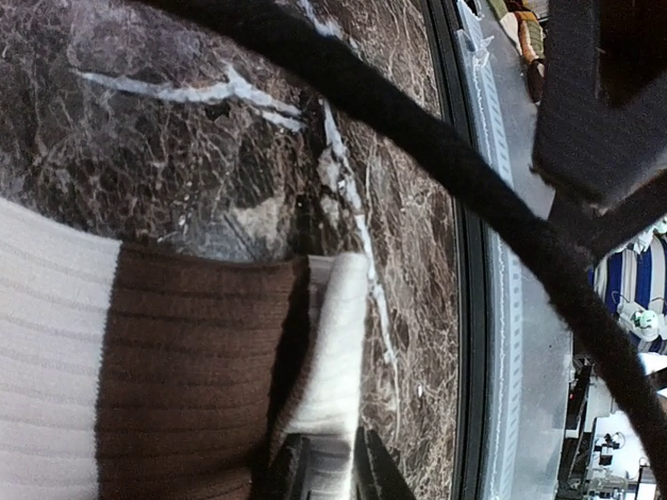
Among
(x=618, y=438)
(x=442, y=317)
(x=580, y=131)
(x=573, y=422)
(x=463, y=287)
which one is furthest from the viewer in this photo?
(x=618, y=438)

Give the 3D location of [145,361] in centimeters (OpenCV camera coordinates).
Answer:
(-4.0, 2.4, 6.9)

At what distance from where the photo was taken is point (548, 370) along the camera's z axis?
0.363m

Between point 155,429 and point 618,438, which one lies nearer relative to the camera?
point 155,429

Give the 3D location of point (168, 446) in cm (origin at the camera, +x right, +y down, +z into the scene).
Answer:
(-3.7, 4.4, 6.9)

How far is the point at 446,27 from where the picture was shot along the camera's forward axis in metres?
0.238

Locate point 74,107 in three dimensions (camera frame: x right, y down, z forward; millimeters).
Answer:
(-58, -32, 63)

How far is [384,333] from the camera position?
0.449 ft

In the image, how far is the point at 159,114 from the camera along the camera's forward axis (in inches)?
3.11

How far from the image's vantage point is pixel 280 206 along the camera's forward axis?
0.346 feet

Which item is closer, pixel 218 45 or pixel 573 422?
pixel 218 45

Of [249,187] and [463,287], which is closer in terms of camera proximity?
[249,187]

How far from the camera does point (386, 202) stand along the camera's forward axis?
0.146 meters

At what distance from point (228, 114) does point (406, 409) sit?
0.434 ft

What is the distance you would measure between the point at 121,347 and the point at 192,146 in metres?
0.052

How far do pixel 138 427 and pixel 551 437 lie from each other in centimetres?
54.8

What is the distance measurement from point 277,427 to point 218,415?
18 mm

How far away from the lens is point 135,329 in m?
0.068

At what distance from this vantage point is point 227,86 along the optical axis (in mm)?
95

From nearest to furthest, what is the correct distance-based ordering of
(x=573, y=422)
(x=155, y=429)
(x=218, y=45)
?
(x=155, y=429)
(x=218, y=45)
(x=573, y=422)

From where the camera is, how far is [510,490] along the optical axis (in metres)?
0.256

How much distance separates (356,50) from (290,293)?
11.1cm
